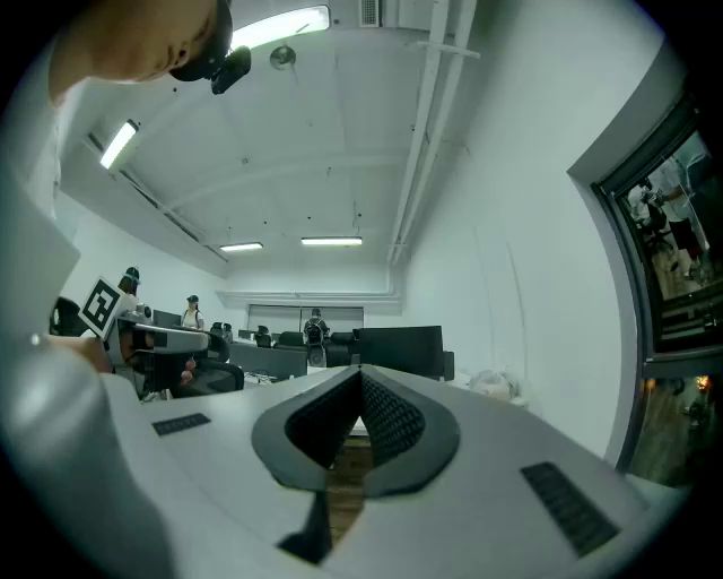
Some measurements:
For this image, determine the depth of the point at (501, 371).
A: 4.5 m
B: 0.9 m
C: 2.0 m
D: 0.4 m
=> B
I need to know: is the point at (459, 161) over 0.5 m from the camera?
A: Yes
B: No
=> A
distance camera the point at (279, 183)
A: 4.1 m
B: 1.6 m
C: 2.6 m
D: 6.6 m
=> C
Of the point at (345, 344) and the point at (507, 261), which is a longer way from the camera?
A: the point at (345, 344)
B: the point at (507, 261)
=> A
distance camera the point at (323, 191)
A: 5.7 m
B: 2.8 m
C: 4.0 m
D: 1.9 m
=> B
